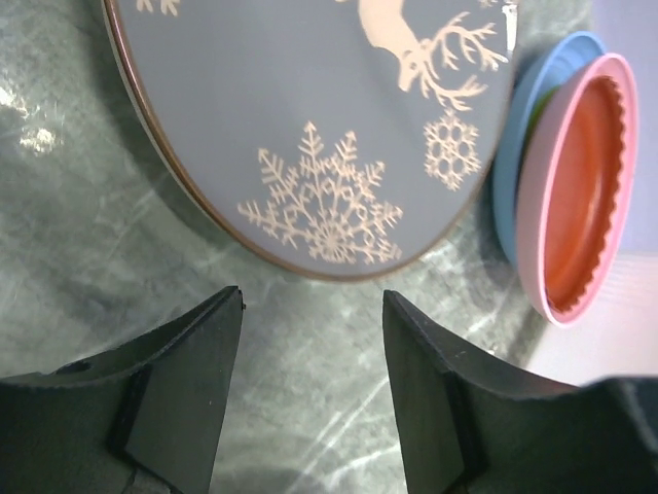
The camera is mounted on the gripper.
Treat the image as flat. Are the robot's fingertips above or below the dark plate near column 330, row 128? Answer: below
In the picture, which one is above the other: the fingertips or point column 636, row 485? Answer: the fingertips
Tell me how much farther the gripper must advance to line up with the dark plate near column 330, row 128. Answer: about 6.5 cm
